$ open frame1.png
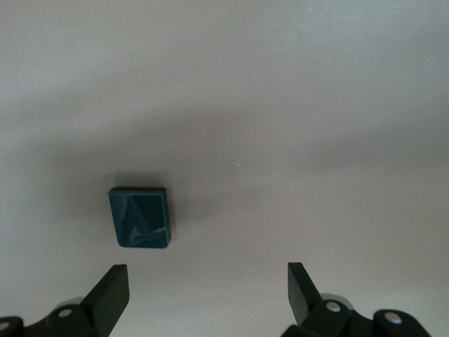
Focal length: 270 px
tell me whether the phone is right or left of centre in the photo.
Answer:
left
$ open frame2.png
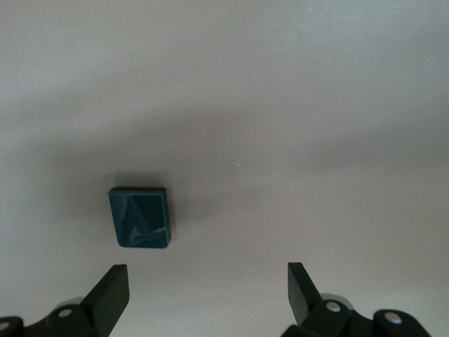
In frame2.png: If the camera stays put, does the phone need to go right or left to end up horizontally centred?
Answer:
right
